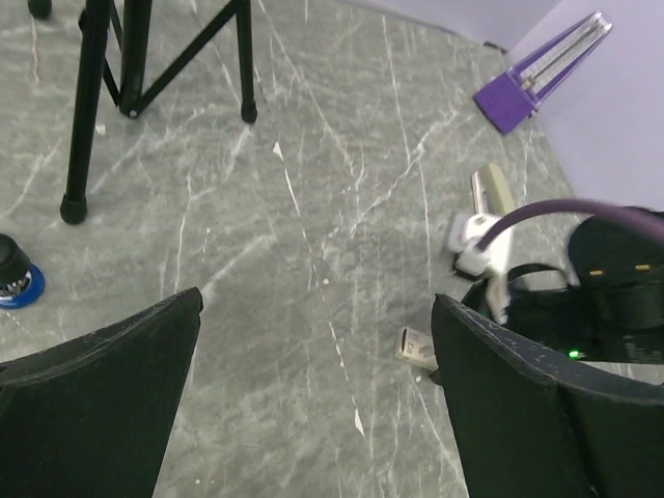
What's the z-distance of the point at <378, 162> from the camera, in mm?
536 millimeters
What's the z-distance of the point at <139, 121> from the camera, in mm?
396 millimeters
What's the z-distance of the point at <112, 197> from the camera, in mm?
354 millimeters
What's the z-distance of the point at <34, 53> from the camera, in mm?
373 millimeters
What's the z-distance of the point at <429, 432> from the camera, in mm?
410 millimeters
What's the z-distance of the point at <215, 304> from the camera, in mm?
360 millimeters
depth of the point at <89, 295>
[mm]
316 millimeters
